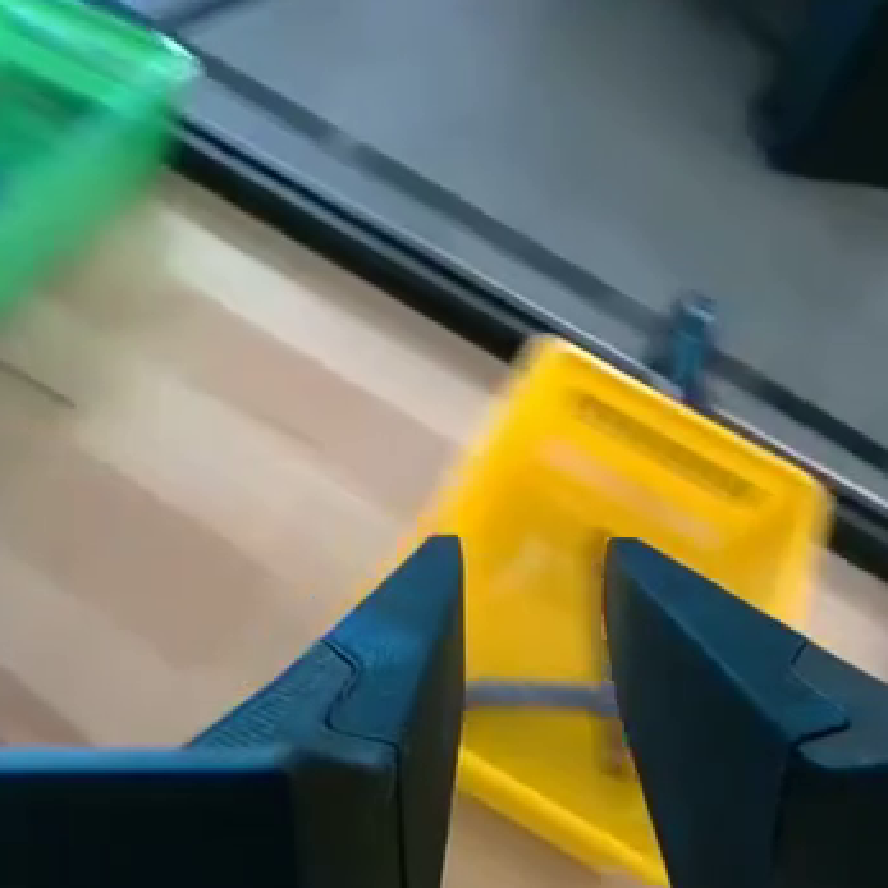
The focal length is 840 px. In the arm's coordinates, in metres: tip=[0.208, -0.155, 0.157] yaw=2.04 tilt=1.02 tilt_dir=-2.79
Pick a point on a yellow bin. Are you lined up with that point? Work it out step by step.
Yellow bin: at (600, 461)
Spot straight below the gripper: (396, 850)
Gap right in the picture ≈ 0.068 m
Gap up in the picture ≈ 0.136 m
Picture right, in the arm's axes = (cos(yaw), sin(yaw)) = (cos(2.04), sin(2.04)) = (-0.452, 0.892)
Picture up, in the arm's axes = (-sin(yaw), cos(yaw)) = (-0.892, -0.452)
Move = gap right · picture right + gap up · picture up = 0.068 · (-0.452, 0.892) + 0.136 · (-0.892, -0.452) = (-0.152, -0.001) m
New position = tip + move = (0.208, -0.155) + (-0.152, -0.001) = (0.056, -0.156) m
Distance to move = √((-0.152)² + (-0.001)²) = 0.152 m
Lined up (within 0.02 m)? 0.152 ≥ 0.02, so no
